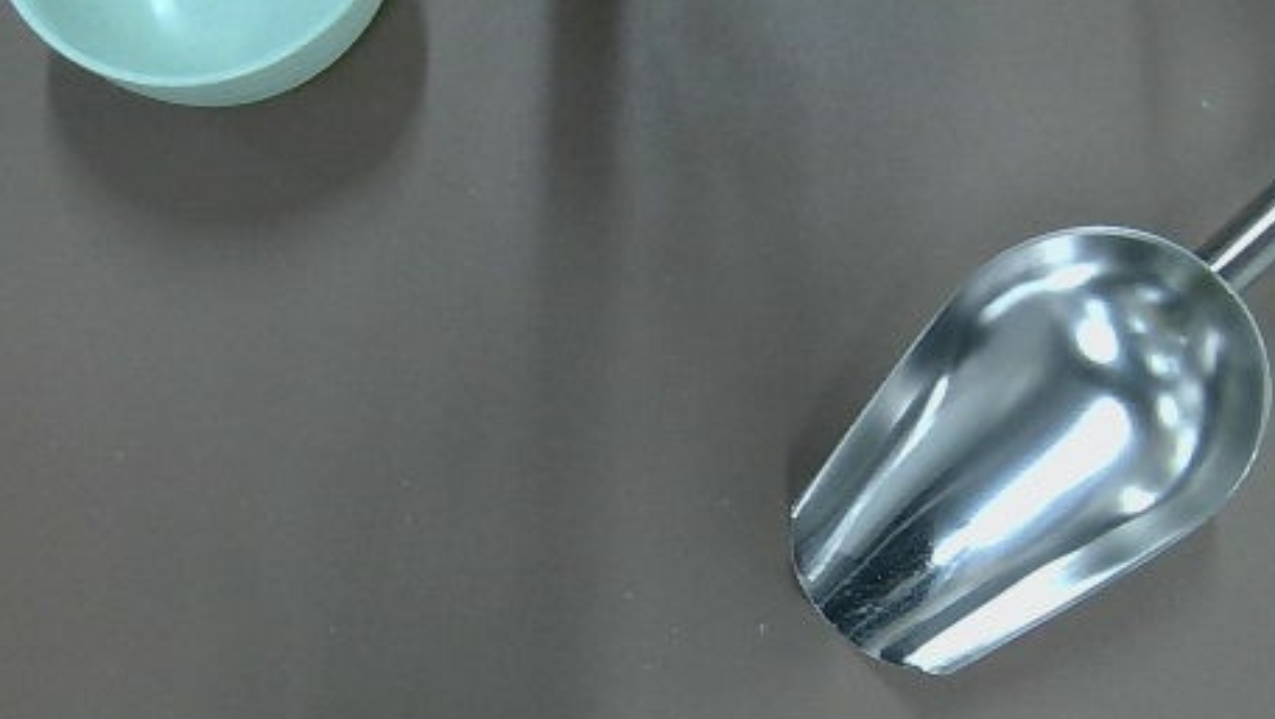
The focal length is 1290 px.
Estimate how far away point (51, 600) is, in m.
0.435
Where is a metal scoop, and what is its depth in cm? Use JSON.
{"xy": [1069, 421], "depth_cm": 39.3}
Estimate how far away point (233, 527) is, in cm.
43.3
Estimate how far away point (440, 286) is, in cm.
43.7
